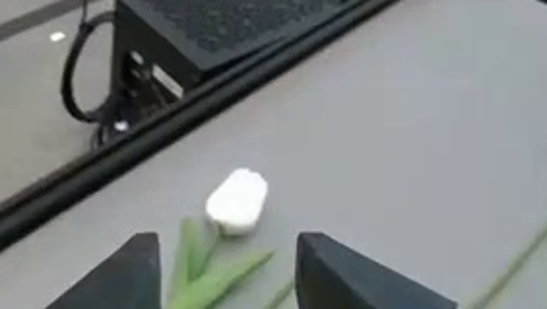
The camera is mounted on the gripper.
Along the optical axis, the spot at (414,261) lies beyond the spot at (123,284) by 36.2 cm.
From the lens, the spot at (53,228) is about 38.6 cm away.
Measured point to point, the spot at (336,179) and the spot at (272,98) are 9.2 cm apart.
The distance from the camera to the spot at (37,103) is 160.8 cm.
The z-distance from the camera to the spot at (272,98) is 52.3 cm.
